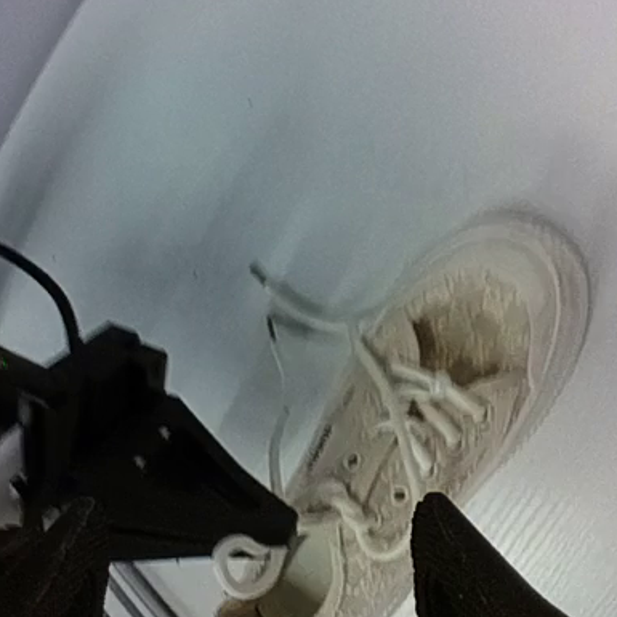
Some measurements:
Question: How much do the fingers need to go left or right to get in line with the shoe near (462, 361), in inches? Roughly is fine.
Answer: 4 to the right

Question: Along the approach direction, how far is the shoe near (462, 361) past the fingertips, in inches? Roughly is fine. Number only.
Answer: 5

